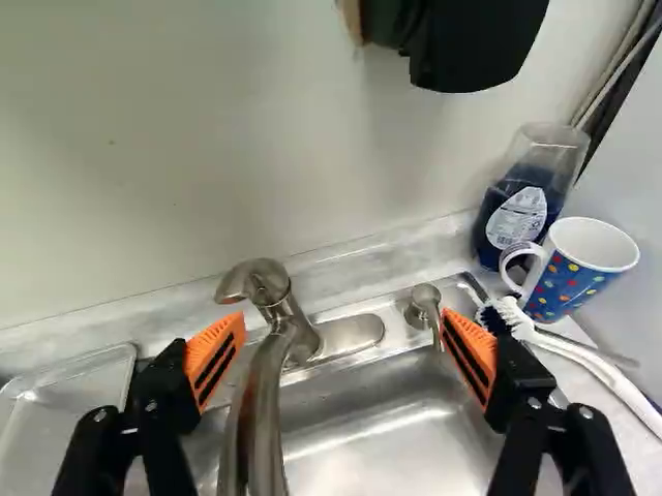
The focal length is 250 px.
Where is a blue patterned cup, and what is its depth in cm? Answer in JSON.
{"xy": [584, 252], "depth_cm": 28.2}
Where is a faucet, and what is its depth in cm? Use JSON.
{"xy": [251, 457], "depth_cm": 13.7}
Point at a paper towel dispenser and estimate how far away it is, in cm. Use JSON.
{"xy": [465, 45], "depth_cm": 15.7}
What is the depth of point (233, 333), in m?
0.165
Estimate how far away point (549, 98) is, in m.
0.303
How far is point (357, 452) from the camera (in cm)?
45.7
